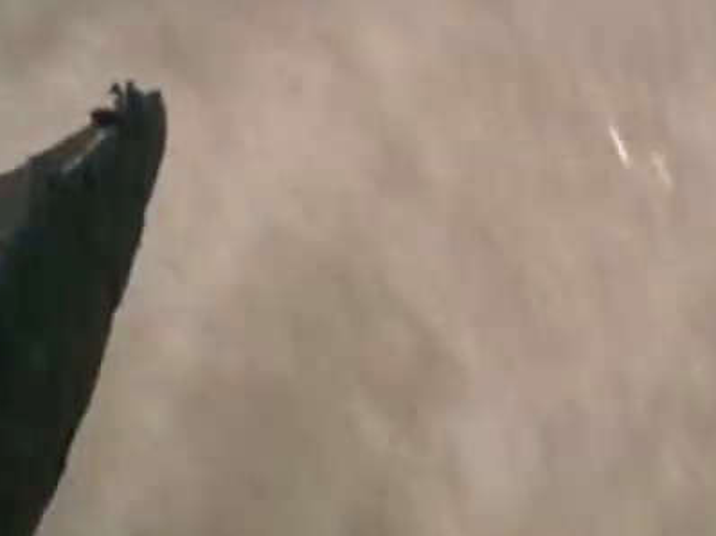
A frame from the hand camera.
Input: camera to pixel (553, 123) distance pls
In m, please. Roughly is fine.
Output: Around 0.54 m
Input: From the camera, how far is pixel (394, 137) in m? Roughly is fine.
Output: Around 0.55 m
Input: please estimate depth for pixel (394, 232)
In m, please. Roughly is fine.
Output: Around 0.52 m
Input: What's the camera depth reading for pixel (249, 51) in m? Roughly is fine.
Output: Around 0.61 m
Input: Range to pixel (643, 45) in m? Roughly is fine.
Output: Around 0.56 m
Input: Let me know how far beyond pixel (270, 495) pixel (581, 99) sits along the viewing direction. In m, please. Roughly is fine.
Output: Around 0.09 m
